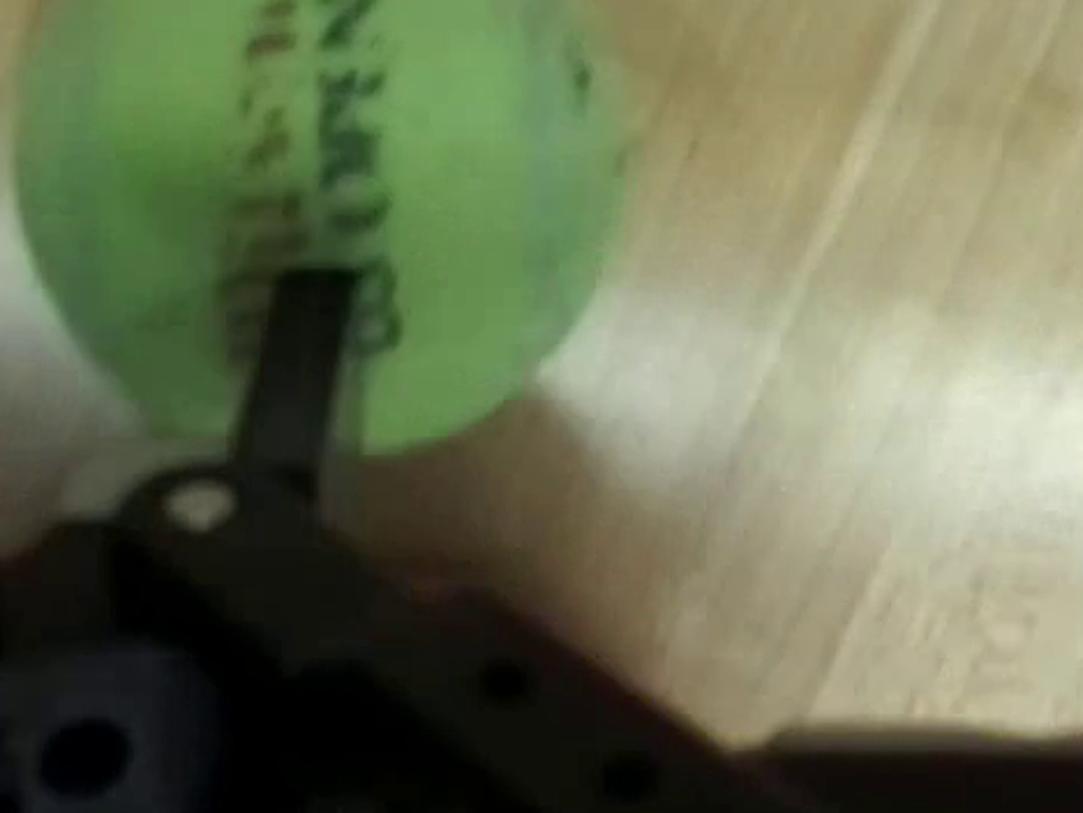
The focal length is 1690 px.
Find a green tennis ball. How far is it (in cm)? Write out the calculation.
Position in the image: (310, 81)
Opposite edges: (19, 125), (620, 176)
Apparent size = √((620 − 19)² + (176 − 125)²) = 603 px
Physical size ≈ 6.2 cm
Depth = focal length × physical size / apparent size = 1690 × 6.2 / 603 = 17.4 cm
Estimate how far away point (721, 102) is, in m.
0.23
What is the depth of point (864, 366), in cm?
23.5
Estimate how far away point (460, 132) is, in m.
0.17
